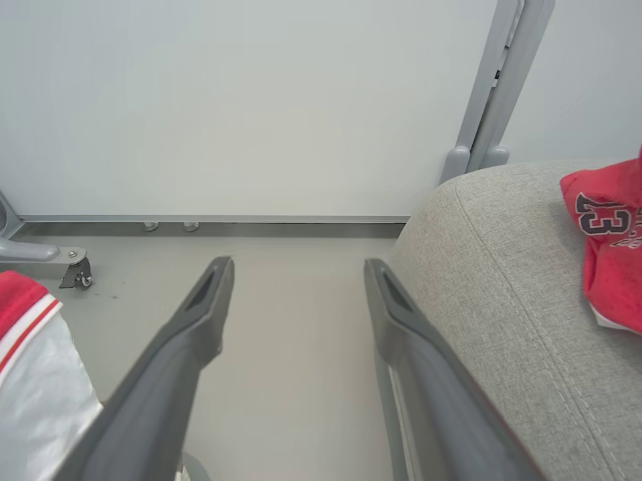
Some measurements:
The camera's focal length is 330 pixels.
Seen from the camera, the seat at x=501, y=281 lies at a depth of 257 mm.
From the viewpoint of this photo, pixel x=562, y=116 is 581 mm away.
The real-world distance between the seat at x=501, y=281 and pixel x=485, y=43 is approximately 424 mm.
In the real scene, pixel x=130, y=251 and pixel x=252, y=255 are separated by 289 mm, point to point.
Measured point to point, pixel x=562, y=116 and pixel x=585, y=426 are 570 mm apart.
